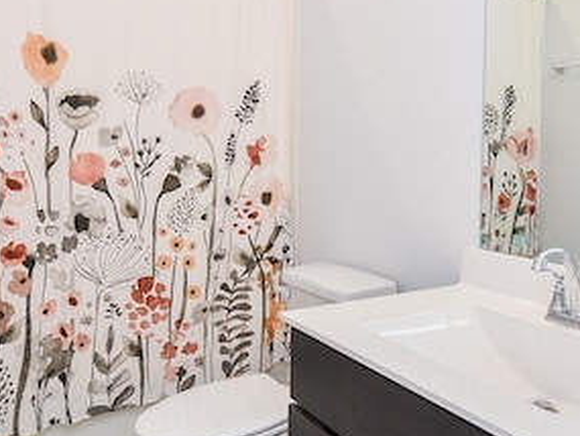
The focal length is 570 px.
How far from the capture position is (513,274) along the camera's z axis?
132 centimetres

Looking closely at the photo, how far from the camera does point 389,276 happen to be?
5.84 ft

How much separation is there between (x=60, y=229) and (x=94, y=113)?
0.40 metres

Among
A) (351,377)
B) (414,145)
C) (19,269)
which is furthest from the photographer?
(19,269)

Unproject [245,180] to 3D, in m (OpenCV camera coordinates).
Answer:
(-0.16, -0.15, 2.22)

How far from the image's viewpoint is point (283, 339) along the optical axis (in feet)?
7.56

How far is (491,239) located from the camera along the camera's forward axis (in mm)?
1396

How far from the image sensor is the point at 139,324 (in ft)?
6.93

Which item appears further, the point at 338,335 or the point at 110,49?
the point at 110,49

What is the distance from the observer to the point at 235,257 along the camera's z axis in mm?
2238

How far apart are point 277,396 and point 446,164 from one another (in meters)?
0.86

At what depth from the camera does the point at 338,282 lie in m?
1.75

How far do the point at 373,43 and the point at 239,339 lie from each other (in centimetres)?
123

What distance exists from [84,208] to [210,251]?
0.47 m

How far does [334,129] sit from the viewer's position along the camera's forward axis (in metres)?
2.02

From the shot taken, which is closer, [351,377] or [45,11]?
[351,377]

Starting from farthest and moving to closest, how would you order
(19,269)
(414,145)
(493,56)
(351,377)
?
(19,269)
(414,145)
(493,56)
(351,377)

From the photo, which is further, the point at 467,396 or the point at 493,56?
the point at 493,56

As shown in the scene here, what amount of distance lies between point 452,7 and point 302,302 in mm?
1023

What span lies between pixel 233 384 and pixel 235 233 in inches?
23.0

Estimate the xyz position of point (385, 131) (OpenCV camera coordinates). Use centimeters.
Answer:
(30, -27, 175)

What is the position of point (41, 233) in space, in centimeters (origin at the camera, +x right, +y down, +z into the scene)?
(-80, 4, 195)

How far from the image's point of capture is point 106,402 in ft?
6.90
